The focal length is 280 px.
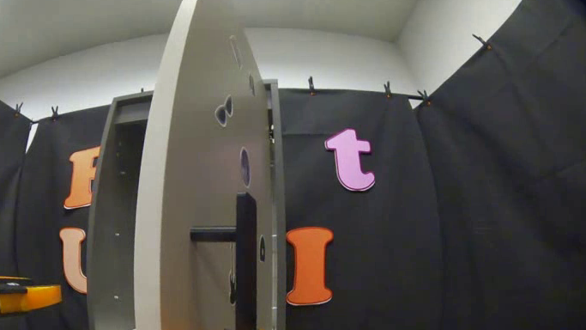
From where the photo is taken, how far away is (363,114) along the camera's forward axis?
82.2 centimetres

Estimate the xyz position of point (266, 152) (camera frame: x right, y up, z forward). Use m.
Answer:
(-0.035, 0.019, 0.371)

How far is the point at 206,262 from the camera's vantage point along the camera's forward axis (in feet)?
0.460

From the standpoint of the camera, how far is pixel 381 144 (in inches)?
30.75

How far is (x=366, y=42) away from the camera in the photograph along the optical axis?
1.469 meters

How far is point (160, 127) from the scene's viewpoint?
12.3cm

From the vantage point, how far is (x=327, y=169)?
0.743 m

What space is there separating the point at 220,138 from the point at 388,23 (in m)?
1.664

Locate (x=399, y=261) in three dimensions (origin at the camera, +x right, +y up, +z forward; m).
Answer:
(0.290, -0.269, 0.645)

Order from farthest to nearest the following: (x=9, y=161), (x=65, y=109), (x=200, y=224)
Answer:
(x=65, y=109) > (x=9, y=161) > (x=200, y=224)

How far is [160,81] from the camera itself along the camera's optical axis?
13.5 centimetres

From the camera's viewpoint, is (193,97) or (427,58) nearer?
(193,97)

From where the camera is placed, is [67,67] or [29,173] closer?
[29,173]

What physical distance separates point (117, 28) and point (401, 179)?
180.2cm

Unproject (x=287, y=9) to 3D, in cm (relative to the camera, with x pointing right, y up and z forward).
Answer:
(2.4, 101.1, 134.8)

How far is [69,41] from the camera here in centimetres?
123.5

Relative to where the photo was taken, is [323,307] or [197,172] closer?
[197,172]

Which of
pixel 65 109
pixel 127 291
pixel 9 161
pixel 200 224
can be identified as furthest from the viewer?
pixel 65 109

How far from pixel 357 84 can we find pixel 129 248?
4.205ft

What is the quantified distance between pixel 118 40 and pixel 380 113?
1.675 m

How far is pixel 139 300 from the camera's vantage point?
8.9 cm

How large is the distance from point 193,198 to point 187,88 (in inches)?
2.85

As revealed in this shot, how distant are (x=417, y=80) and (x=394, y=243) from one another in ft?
3.528
